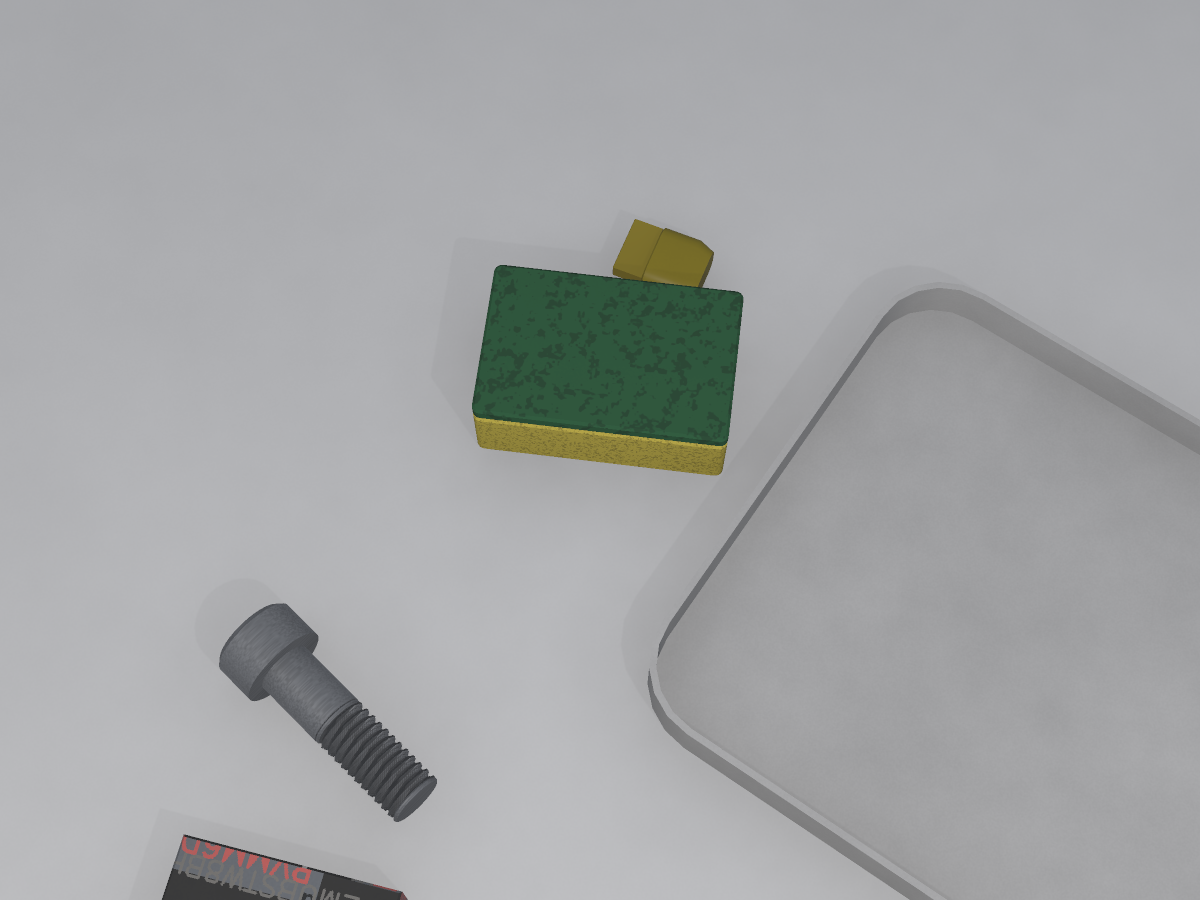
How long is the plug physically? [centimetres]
3.4

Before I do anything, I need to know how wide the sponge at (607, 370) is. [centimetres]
8.8

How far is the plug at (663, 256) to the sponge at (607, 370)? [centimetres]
6.2

